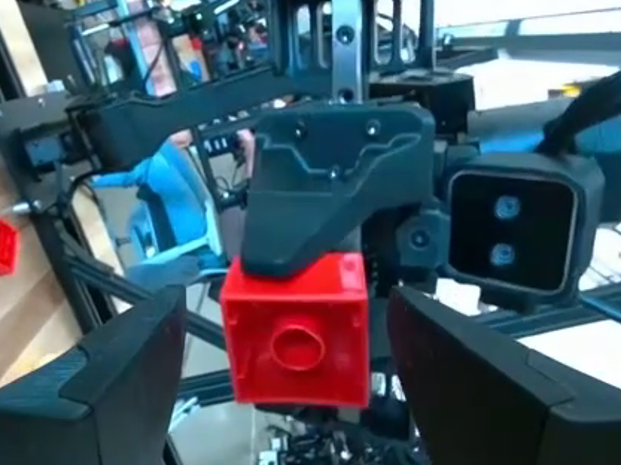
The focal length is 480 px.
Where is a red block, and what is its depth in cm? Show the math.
Location: (297, 318)
Opposite edges: (225, 330), (368, 330)
Apparent span = 368 - 225 = 143 px
Actual span ≈ 3.8 cm
Distance from the camera = focal length × actual span / apparent span = 480 × 3.8 / 143 = 12.8 cm
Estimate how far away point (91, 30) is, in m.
2.36
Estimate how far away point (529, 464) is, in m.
0.06
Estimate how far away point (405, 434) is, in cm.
19.0
